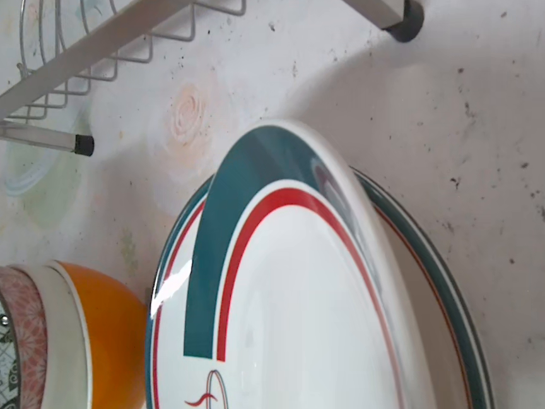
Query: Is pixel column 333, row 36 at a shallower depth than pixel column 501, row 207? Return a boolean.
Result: False
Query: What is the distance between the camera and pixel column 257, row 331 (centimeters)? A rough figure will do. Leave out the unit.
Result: 21
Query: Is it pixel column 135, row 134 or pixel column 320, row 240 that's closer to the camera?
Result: pixel column 320, row 240
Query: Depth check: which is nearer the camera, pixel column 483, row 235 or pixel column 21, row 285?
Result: pixel column 483, row 235
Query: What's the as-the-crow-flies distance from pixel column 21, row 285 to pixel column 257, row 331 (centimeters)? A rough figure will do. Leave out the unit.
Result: 13
